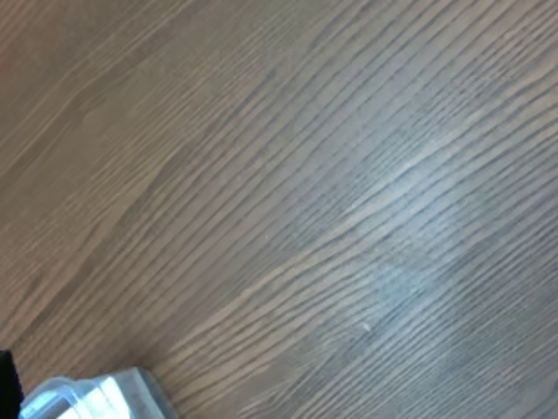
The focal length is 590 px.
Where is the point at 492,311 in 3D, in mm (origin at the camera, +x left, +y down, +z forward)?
(-139, 66, 384)

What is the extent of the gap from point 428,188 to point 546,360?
131mm

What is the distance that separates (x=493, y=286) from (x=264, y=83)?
0.713 ft

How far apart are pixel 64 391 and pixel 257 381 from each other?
0.438ft

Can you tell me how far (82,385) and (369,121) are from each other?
26.8cm

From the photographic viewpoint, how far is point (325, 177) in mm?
424

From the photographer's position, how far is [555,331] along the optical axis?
1.220 feet

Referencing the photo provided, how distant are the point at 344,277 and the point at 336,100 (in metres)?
0.127

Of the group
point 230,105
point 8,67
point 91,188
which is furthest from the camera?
point 8,67

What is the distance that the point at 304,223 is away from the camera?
42.9 centimetres

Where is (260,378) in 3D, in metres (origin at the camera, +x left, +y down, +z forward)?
(0.013, 0.123, 0.438)

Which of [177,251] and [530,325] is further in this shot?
[177,251]

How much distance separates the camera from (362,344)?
0.413 meters

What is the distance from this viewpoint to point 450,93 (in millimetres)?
395

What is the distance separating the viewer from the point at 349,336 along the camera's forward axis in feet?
1.366

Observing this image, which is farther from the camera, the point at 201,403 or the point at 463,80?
the point at 201,403

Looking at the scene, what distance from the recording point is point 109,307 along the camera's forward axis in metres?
0.483

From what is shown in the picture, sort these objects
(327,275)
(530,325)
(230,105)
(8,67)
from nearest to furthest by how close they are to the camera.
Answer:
(530,325), (327,275), (230,105), (8,67)

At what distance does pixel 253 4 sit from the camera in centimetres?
44.5

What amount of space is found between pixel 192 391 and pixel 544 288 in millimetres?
264

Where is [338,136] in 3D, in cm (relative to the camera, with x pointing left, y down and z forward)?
(-4.3, -5.3, 42.1)

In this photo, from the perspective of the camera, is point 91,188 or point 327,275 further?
point 91,188

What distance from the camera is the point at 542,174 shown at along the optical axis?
37.5 cm
